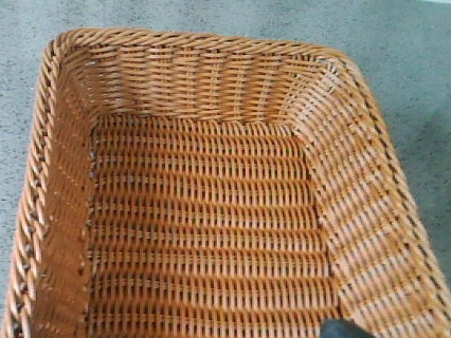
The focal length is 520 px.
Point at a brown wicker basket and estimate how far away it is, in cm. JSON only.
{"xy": [217, 204], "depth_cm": 38.0}
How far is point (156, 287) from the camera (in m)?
0.337
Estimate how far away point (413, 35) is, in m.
0.563
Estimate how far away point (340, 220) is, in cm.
36.8
